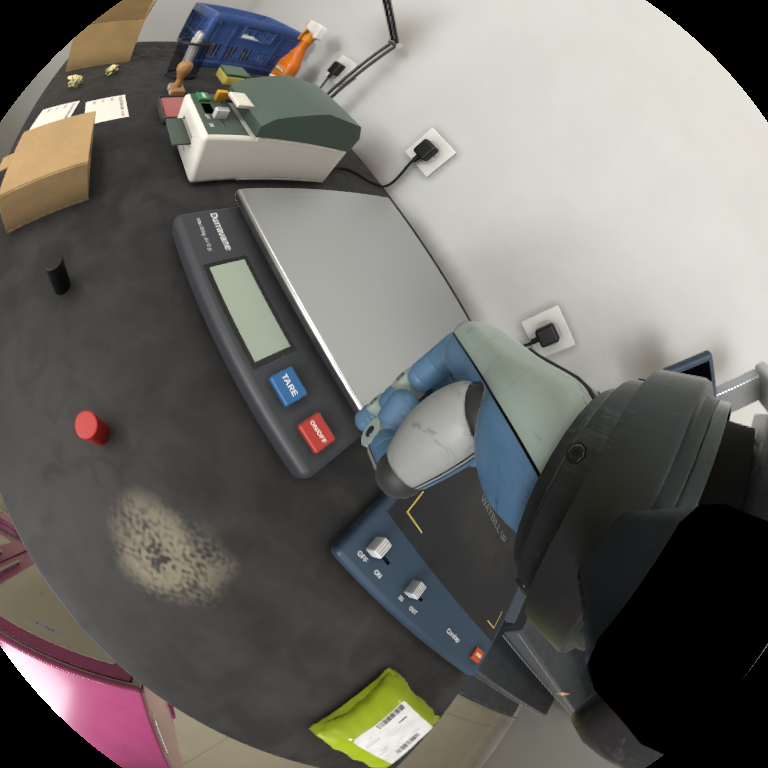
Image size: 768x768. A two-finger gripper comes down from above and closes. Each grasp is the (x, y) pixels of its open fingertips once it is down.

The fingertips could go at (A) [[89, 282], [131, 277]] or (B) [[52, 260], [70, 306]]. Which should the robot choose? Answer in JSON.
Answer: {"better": "B", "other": "misses"}

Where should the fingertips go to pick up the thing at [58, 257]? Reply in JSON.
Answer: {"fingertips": [[43, 294], [78, 269]]}

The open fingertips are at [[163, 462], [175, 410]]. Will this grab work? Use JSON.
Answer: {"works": false, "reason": "misses"}

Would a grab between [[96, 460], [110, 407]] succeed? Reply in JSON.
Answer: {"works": true}

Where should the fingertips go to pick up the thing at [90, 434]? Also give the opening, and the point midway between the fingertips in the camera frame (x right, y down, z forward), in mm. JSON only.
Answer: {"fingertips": [[87, 456], [107, 406]], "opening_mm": 40, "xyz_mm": [-201, 33, 120]}

